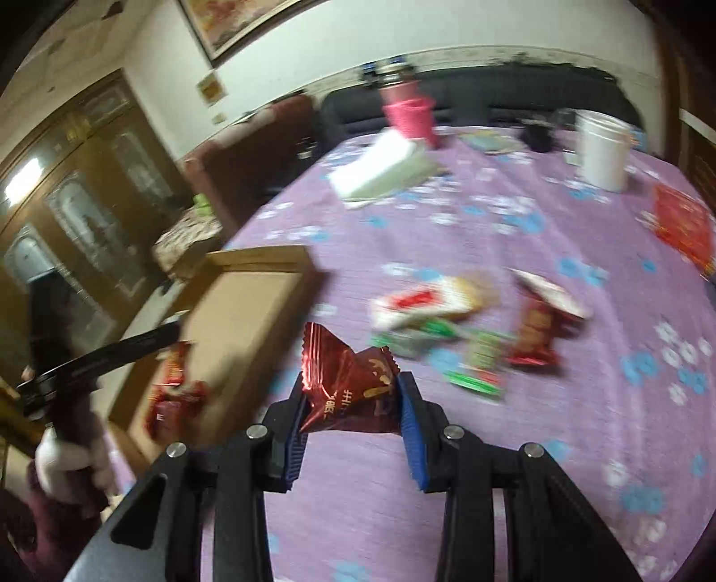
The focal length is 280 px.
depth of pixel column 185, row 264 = 1.322 m.
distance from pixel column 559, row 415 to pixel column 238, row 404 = 0.253 m.
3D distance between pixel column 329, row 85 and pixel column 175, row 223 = 2.084 m.
